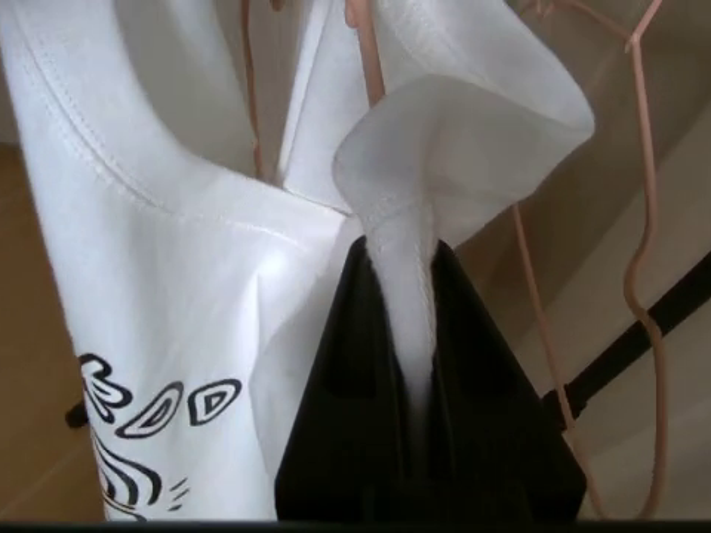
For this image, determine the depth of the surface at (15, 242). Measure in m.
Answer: 1.376 m.
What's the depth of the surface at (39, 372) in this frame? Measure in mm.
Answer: 1164 mm.
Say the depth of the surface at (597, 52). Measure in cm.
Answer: 54.4 cm.
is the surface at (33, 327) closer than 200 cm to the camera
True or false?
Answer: True.
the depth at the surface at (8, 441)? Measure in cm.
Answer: 105.3 cm.
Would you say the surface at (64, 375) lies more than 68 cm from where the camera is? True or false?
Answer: True.
